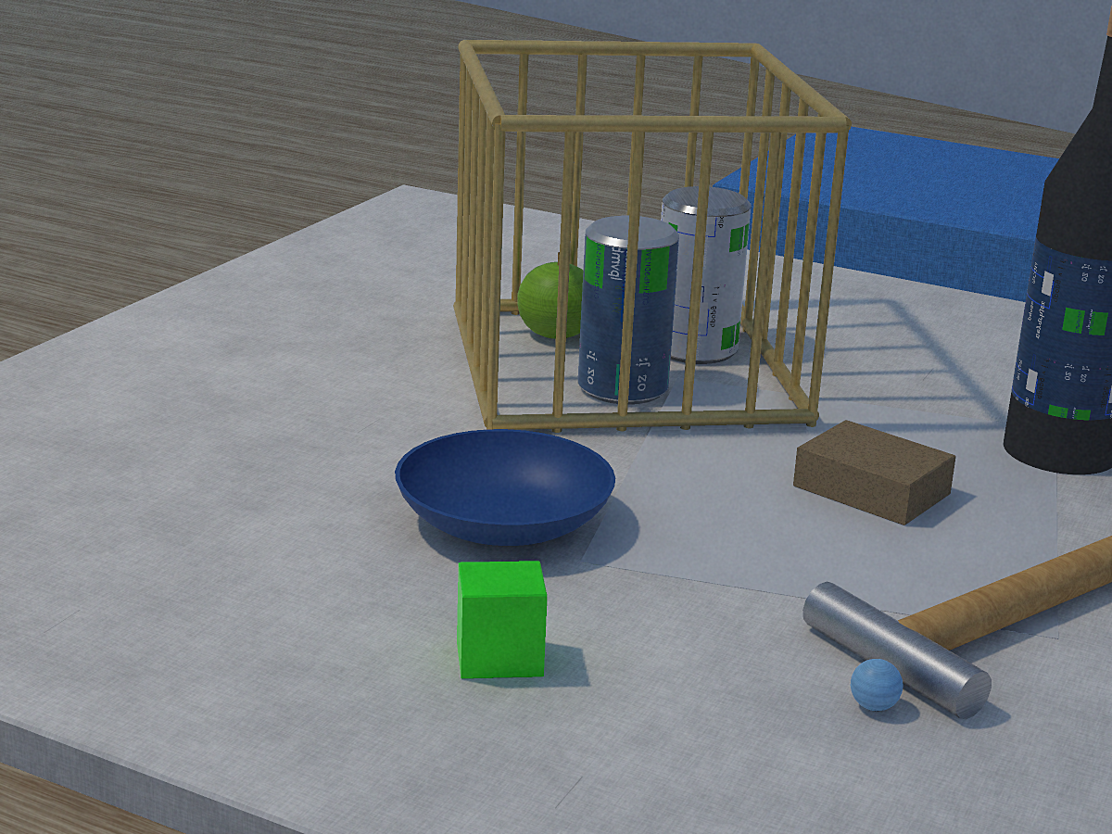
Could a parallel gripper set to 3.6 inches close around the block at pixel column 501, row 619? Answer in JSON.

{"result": true}

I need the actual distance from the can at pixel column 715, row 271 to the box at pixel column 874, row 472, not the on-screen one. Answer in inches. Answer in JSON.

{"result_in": 10.1}

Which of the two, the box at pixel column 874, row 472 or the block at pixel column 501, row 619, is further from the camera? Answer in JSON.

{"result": "box"}

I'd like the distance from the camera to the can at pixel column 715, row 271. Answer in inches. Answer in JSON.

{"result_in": 50.4}

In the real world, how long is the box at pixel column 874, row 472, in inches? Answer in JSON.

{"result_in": 3.9}

